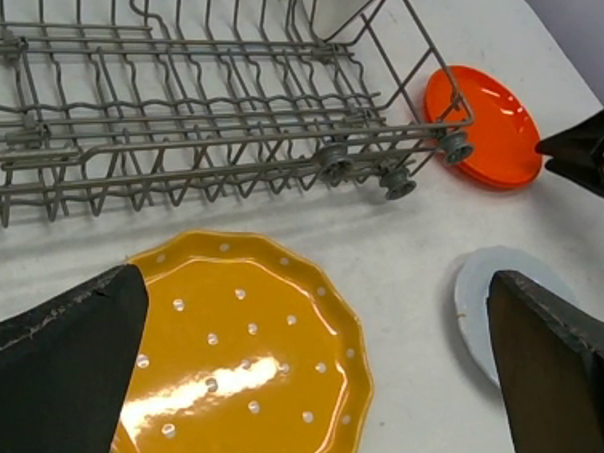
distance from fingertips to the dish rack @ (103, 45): 44.6 centimeters.
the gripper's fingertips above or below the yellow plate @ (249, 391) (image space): Above.
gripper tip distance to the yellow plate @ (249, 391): 29.6 centimeters.
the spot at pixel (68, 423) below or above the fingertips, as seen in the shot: Below.
